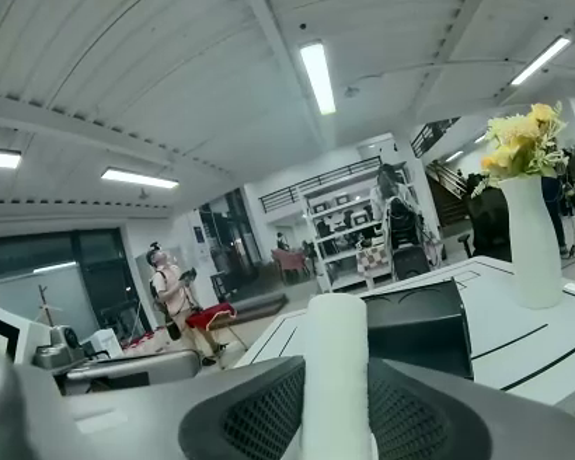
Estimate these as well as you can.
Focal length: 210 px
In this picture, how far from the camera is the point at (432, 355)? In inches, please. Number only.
9.1
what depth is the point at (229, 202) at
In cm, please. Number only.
506.0
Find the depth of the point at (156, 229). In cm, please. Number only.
463.1
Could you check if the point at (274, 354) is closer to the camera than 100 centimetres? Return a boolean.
true
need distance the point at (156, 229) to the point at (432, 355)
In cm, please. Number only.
542.3
